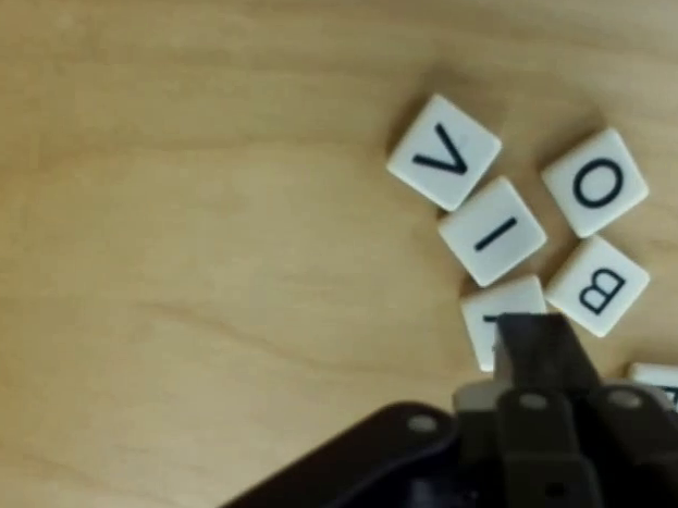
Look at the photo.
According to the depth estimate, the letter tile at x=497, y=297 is 18 centimetres from the camera.
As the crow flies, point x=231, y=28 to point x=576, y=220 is 8 centimetres.
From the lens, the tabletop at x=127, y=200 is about 17 centimetres away.
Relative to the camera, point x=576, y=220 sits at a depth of 17 centimetres.
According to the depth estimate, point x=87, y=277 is 17 centimetres from the camera.
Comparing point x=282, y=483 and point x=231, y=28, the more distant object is point x=231, y=28.
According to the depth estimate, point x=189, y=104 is 16 centimetres from the camera.
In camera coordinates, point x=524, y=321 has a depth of 16 centimetres.
